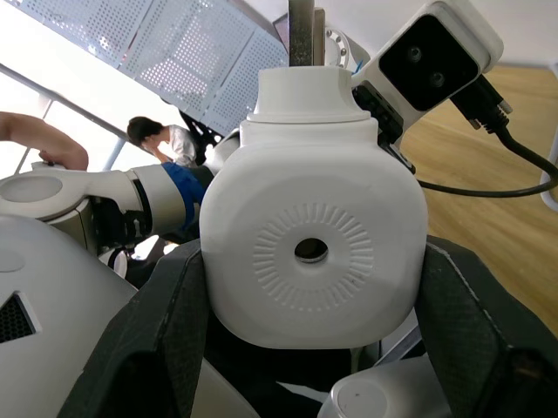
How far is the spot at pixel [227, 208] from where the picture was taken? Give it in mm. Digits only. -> 81
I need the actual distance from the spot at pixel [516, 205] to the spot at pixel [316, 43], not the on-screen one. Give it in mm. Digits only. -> 345
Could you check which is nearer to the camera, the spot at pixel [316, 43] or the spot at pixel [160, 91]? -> spot at pixel [316, 43]
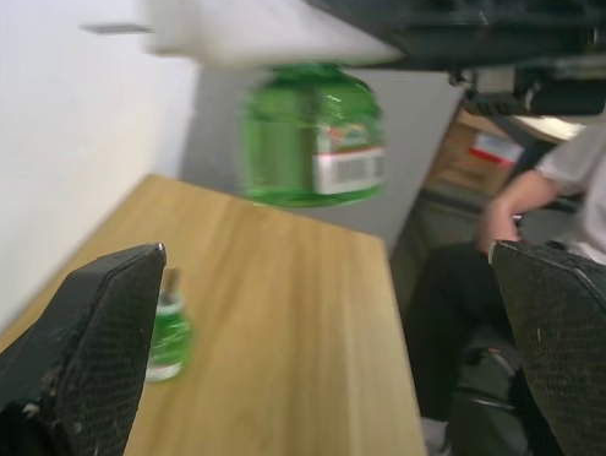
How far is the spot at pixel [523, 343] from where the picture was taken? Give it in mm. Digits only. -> 91
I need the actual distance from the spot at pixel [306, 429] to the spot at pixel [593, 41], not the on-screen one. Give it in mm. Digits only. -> 270
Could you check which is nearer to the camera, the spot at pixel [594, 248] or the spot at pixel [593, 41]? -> spot at pixel [593, 41]
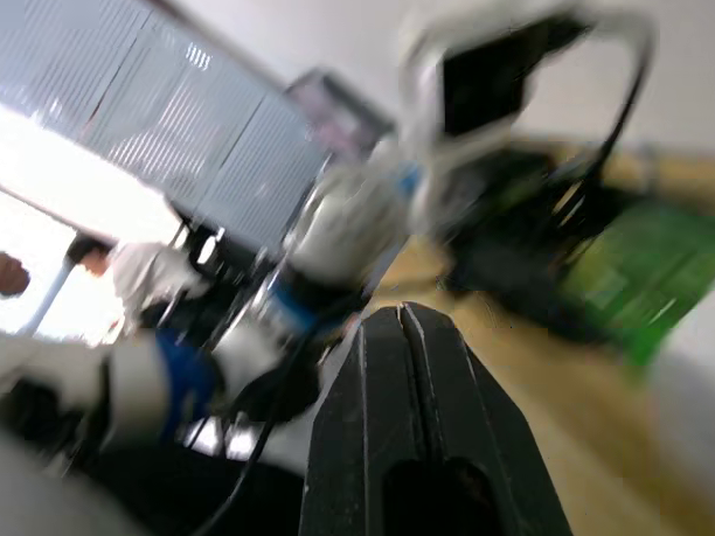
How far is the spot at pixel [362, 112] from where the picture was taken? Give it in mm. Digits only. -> 936
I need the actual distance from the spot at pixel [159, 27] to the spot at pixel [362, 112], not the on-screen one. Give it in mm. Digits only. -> 624
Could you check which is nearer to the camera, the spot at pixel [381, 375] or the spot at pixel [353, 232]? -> spot at pixel [381, 375]
